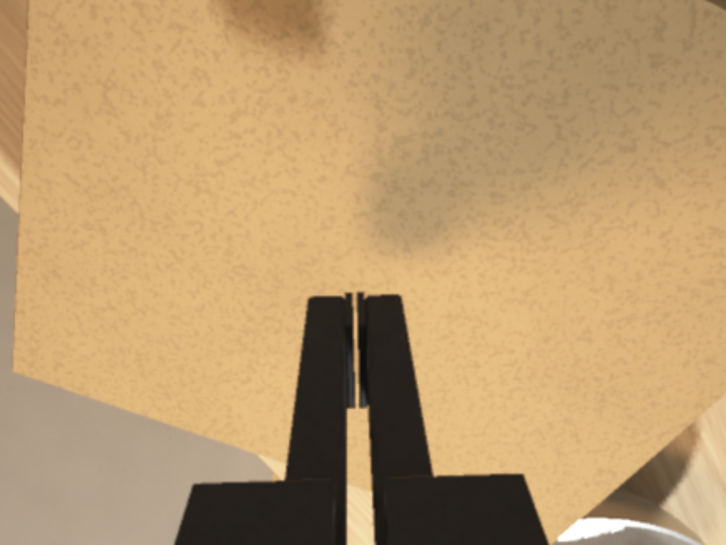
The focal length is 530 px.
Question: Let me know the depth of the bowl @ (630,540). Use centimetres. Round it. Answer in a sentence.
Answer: The bowl @ (630,540) lies at roughly 33 cm from the camera.

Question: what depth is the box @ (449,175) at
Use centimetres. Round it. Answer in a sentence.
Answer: The estimated depth of the box @ (449,175) from the camera is 15 cm.

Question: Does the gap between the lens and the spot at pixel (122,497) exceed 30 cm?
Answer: Yes.

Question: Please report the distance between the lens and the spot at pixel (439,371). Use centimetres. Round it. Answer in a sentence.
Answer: Seen from the camera, the spot at pixel (439,371) lies at a depth of 19 cm.

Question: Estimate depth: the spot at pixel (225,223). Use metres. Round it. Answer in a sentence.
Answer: Looking through the camera, the spot at pixel (225,223) is about 0.16 m away.

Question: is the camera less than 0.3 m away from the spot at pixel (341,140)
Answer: Yes.

